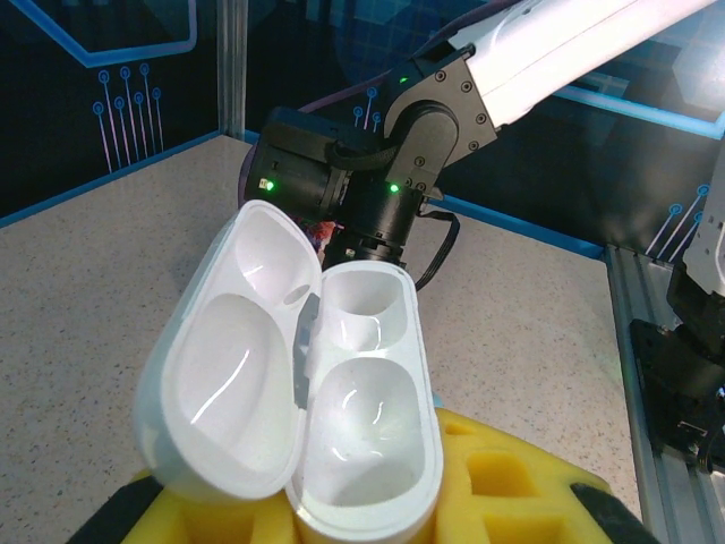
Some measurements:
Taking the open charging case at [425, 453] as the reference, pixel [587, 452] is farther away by 0.33 m.
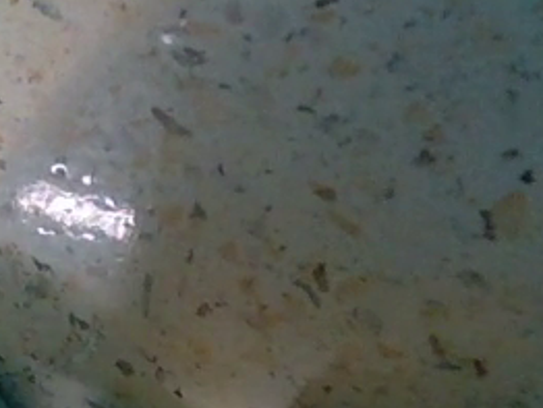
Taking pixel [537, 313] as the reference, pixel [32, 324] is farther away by 0.02 m.
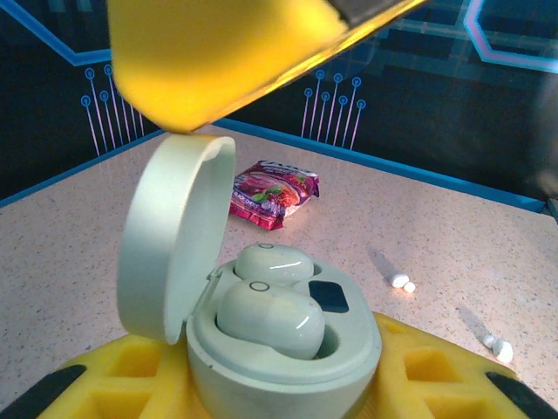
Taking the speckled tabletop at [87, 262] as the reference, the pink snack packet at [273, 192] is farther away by 0.07 m.
